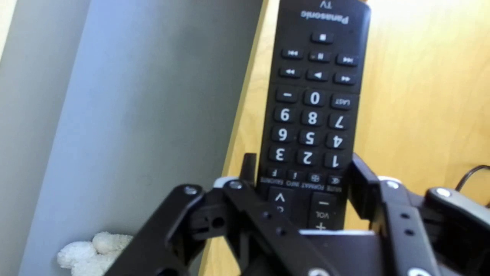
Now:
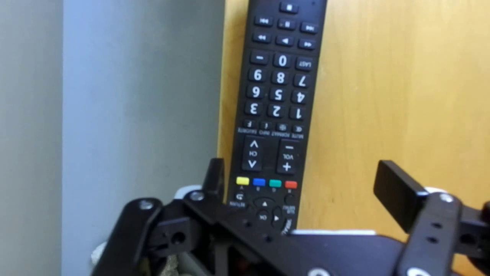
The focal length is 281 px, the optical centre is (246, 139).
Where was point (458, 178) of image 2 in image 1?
hidden
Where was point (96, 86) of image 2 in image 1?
[98, 93]
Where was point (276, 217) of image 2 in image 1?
hidden
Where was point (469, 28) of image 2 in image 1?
[408, 109]
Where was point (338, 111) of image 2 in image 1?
hidden
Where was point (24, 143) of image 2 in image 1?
[27, 135]
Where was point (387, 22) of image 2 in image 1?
hidden
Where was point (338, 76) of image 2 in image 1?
hidden
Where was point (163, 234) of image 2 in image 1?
on the gripper
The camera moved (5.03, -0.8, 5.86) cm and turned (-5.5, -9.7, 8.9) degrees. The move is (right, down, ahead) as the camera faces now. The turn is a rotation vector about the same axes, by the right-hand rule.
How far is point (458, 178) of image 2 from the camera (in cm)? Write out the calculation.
Same point in image 1: hidden, so can't triangulate
Depth ~ 22.6 cm
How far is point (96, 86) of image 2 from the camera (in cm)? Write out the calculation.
Same point in image 1: (98, 93)
Lens distortion: small
With the camera's turn undone = (98, 93) rotated by (5.5, 9.7, -8.9) degrees = (145, 88)
Disparity in x = 145 - 96 = 49 px
Pixels from centre = 145 - 246 = -101 px
Depth = (focal length * move right - pixels from centre * move ahead) / disparity = (281 * 5.03 - (-101) * 5.86) / 49 = (1413.43 - (-591.86)) / 49 = 2005.29 / 49 = 40.9 cm
